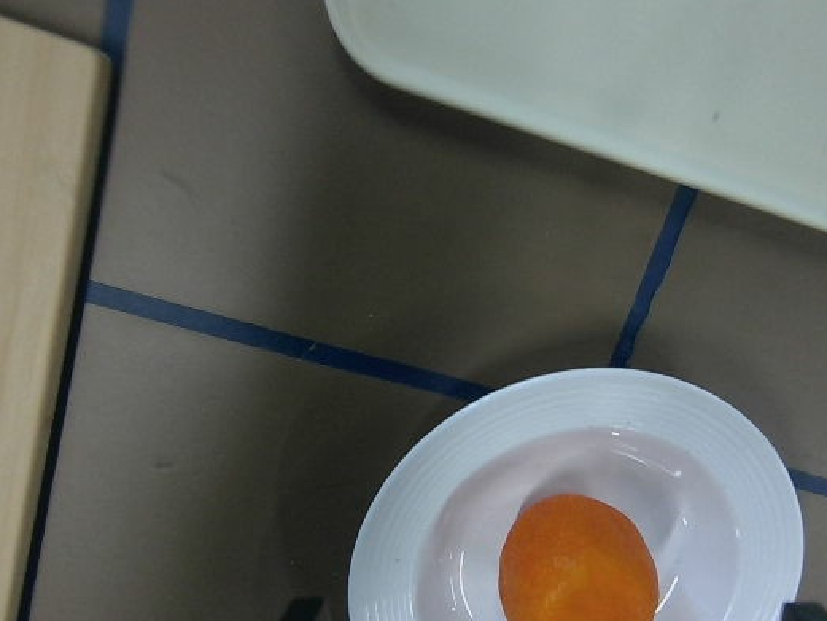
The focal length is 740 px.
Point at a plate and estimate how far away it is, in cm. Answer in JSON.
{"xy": [638, 440], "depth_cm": 34.6}
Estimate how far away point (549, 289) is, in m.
0.340
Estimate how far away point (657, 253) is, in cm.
34.1
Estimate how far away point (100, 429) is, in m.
0.332
